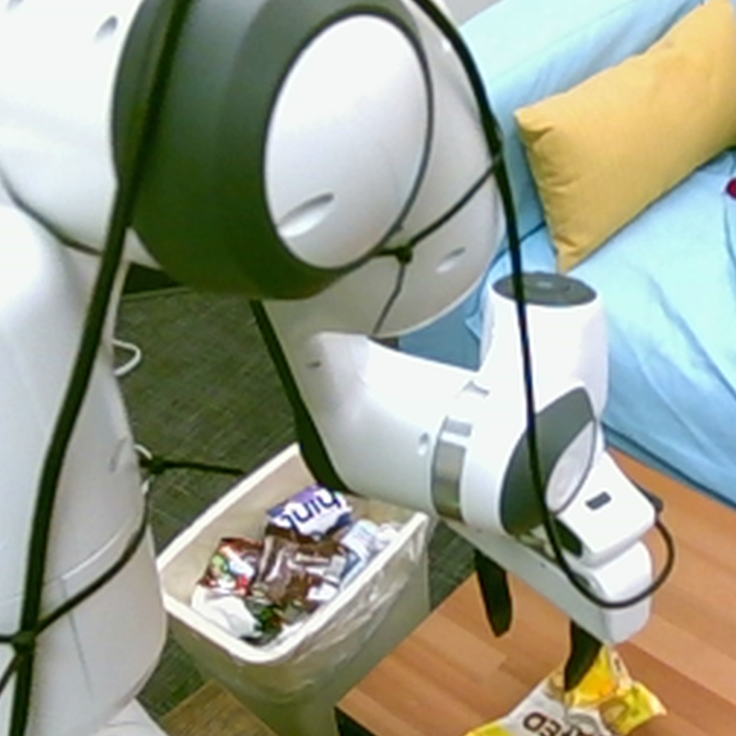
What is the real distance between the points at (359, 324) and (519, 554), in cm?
36.7
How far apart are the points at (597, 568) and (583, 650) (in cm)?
11.3
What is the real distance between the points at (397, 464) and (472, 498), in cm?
5.3
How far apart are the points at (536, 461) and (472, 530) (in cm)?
24.8
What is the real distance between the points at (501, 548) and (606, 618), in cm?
11.6
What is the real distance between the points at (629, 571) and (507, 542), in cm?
12.0
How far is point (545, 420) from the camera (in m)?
0.687
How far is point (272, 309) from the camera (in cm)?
60.3
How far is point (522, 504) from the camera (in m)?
0.690
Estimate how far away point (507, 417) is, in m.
0.683
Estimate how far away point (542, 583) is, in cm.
87.3
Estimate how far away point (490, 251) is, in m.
0.516
